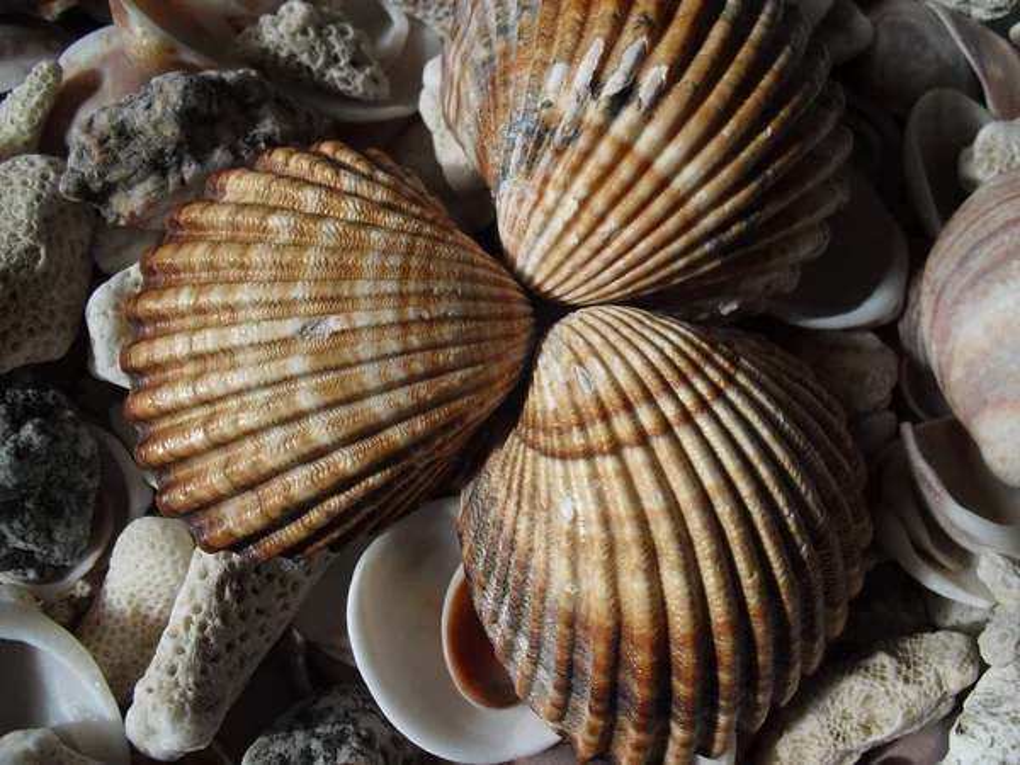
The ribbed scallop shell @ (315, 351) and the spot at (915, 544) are 2.2 inches apart.
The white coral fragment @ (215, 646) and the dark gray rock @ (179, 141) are 1.6 inches apart.
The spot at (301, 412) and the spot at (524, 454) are 0.7 inches apart.
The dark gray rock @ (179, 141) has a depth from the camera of 5.1 inches.
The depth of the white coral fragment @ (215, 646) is 5.0 inches.
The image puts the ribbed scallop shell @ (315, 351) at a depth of 4.6 inches.
